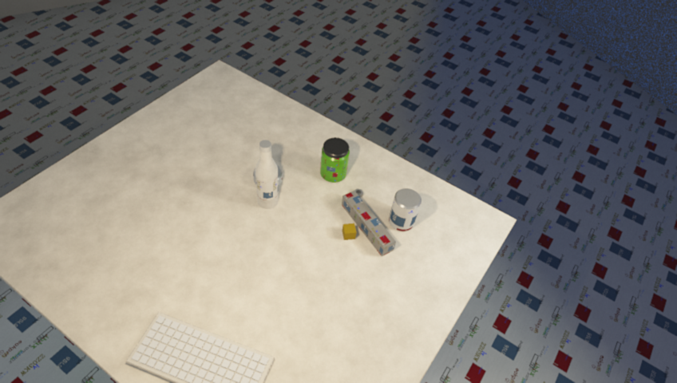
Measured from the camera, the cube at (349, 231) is 1.4 metres away.
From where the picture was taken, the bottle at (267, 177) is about 1.3 metres away.
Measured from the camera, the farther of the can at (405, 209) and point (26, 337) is point (26, 337).
